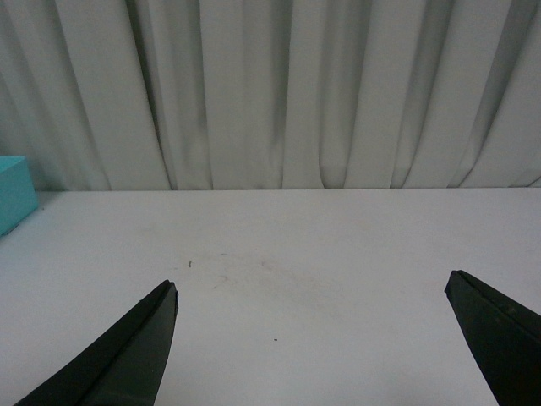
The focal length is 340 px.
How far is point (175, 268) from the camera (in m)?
0.498
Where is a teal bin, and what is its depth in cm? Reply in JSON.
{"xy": [15, 203], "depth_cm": 58.1}
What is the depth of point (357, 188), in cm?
66.4
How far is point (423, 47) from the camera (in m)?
0.532
